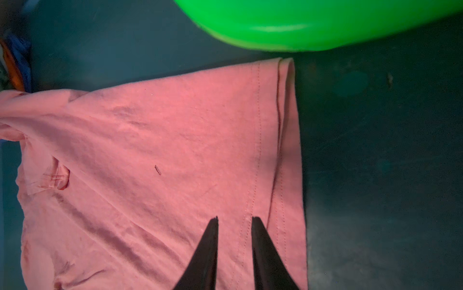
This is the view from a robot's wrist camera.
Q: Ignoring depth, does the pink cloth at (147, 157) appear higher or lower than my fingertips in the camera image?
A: higher
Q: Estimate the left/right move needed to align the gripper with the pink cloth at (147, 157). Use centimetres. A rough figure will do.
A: left: 10 cm
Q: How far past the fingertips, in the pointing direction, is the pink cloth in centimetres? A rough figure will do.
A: 10 cm
